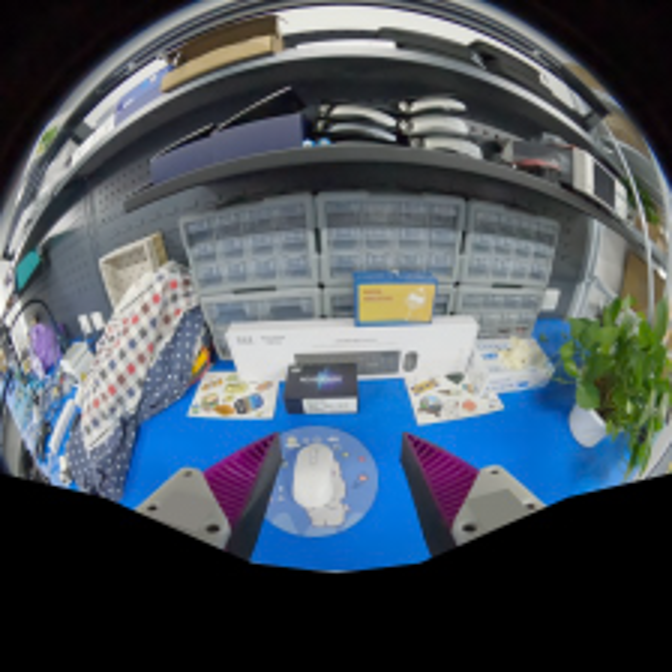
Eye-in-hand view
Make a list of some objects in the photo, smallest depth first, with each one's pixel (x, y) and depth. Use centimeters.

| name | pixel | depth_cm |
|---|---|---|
| dark blue box | [277, 133] | 28.1 |
| white computer mouse | [313, 481] | 36.9 |
| round mouse pad | [349, 469] | 40.0 |
| clear plastic drawer cabinet | [355, 229] | 45.1 |
| clear plastic drawer cabinet | [502, 244] | 45.1 |
| yellow and blue box | [382, 298] | 46.2 |
| clear plastic drawer cabinet | [268, 244] | 47.4 |
| polka dot cloth | [148, 316] | 47.7 |
| black box | [331, 388] | 49.3 |
| sticker sheet | [442, 397] | 51.5 |
| white keyboard box | [262, 349] | 53.5 |
| clear plastic drawer cabinet | [337, 301] | 53.7 |
| clear plastic drawer cabinet | [502, 313] | 55.2 |
| sticker sheet | [220, 394] | 55.3 |
| clear plastic drawer cabinet | [220, 313] | 55.9 |

